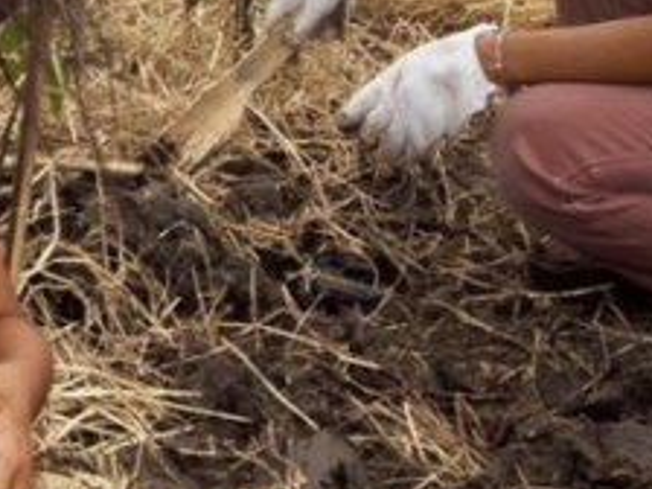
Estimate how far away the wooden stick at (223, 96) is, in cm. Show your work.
Edges: (159, 160), (288, 31)
Actual span ≈ 24.0 cm
Span in pixels = sqrt((288 - 159)^2 + (160 - 31)^2) = 182 px
Focal length ≈ 1600 px
Depth = focal length * actual span / span in pixels = 1600 * 24.0 / 182 = 211.0 cm
